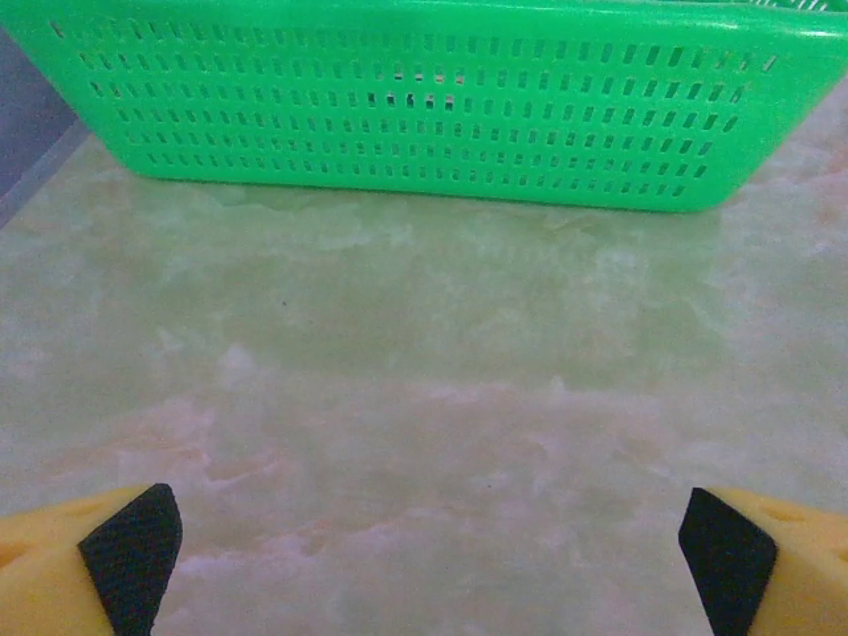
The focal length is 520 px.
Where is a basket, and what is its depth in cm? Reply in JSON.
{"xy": [575, 102], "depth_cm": 18.0}
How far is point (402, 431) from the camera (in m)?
0.171
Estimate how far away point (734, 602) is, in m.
0.079
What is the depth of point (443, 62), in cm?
17.0
